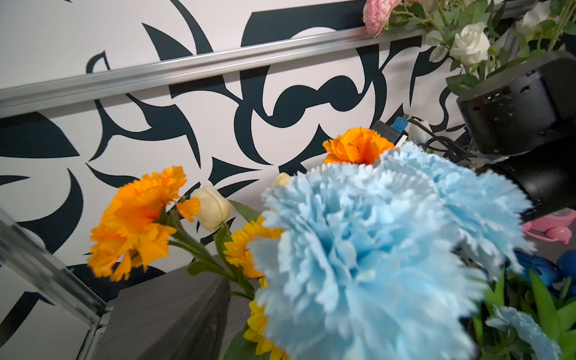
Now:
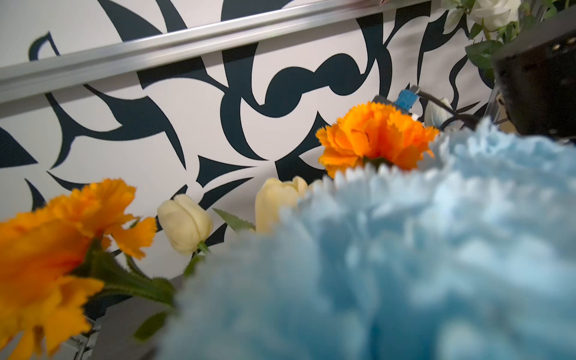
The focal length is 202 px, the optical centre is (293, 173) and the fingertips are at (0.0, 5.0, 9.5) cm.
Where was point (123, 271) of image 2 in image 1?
[180, 229]
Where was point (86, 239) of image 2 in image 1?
[162, 203]
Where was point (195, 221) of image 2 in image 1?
[220, 205]
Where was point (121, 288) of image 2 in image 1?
[176, 241]
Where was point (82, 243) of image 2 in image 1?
[160, 205]
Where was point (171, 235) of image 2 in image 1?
[202, 214]
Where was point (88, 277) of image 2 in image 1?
[166, 225]
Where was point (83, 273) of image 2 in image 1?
[162, 223]
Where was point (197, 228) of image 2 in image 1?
[221, 210]
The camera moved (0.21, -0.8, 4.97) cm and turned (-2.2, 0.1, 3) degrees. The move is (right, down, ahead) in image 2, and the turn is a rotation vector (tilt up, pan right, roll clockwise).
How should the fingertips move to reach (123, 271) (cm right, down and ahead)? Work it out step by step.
Match in image 1: (180, 229)
Lens distortion: small
With the camera's turn undone = (180, 229) rotated by (2.2, -0.1, -3) degrees = (184, 227)
Disparity in x = 184 - 123 = 61 px
Pixels from centre = 184 - 293 = -109 px
Depth = (focal length * move right - pixels from centre * move ahead) / disparity = (202 * 0.21 - (-109) * 4.97) / 61 = (42.42 - (-541.73)) / 61 = 584.15 / 61 = 9.6 cm
Right of the camera ≈ -8.1 cm
Down from the camera ≈ 4.4 cm
Offset = (right, down, depth) - fingertips = (-8.1, 4.4, 9.6) - (0.0, 5.0, 9.5) = (-8.1, -0.6, 0.1) cm
Between the fingers? no
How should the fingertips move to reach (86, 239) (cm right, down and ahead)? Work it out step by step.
Match in image 1: (162, 203)
Lens distortion: small
With the camera's turn undone = (162, 203) rotated by (2.2, -0.1, -3) degrees = (164, 202)
Disparity in x = 164 - 86 = 78 px
Pixels from centre = 164 - 293 = -129 px
Depth = (focal length * move right - pixels from centre * move ahead) / disparity = (202 * 0.21 - (-129) * 4.97) / 78 = (42.42 - (-641.13)) / 78 = 683.55 / 78 = 8.8 cm
Right of the camera ≈ -9.0 cm
Down from the camera ≈ 2.7 cm
Offset = (right, down, depth) - fingertips = (-9.0, 2.7, 8.8) - (0.0, 5.0, 9.5) = (-9.0, -2.3, -0.7) cm
Between the fingers? no
